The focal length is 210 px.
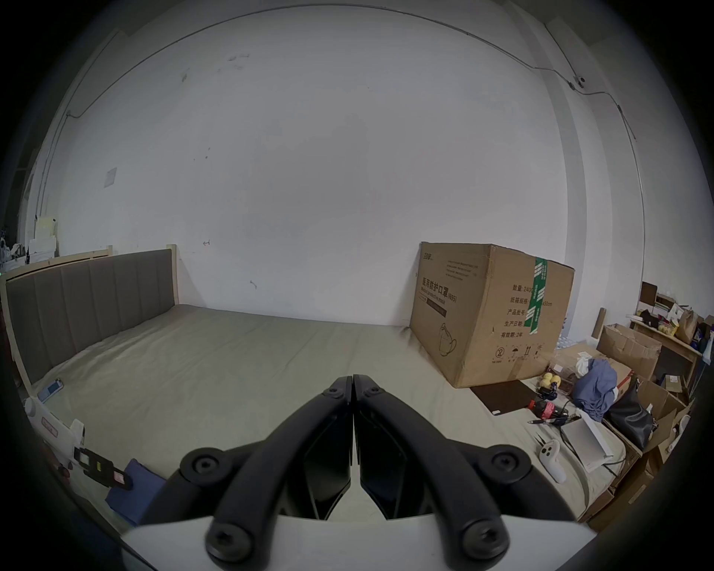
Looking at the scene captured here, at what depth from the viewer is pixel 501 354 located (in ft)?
2.034

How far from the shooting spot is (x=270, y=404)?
0.485 meters

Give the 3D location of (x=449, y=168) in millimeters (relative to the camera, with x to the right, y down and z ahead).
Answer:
(545, -698, 1056)

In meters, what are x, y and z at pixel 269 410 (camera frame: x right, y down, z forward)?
(-0.230, 0.325, 0.462)

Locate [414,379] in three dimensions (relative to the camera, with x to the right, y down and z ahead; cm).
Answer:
(20.4, 33.1, 68.4)

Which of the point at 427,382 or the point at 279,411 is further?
the point at 427,382

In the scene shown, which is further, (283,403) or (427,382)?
(427,382)

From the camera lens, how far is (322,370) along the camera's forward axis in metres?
0.691

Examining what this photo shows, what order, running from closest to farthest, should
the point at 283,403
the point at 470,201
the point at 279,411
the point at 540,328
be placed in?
the point at 279,411 < the point at 283,403 < the point at 540,328 < the point at 470,201

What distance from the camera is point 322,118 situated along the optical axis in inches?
37.50

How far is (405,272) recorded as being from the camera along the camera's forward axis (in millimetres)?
1173

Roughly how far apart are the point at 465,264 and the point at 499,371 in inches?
16.87

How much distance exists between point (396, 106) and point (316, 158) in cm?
60.5

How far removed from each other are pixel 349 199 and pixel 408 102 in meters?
0.763

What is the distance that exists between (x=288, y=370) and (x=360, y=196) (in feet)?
2.966

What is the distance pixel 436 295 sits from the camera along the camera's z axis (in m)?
0.914

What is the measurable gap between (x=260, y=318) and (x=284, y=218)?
1.833 ft

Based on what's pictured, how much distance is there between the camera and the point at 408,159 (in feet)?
3.400

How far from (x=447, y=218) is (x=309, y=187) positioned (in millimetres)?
795

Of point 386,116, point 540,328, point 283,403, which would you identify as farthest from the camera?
point 386,116

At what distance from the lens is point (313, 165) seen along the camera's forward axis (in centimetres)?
101.4

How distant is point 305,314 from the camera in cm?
117.6

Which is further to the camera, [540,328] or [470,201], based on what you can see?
[470,201]
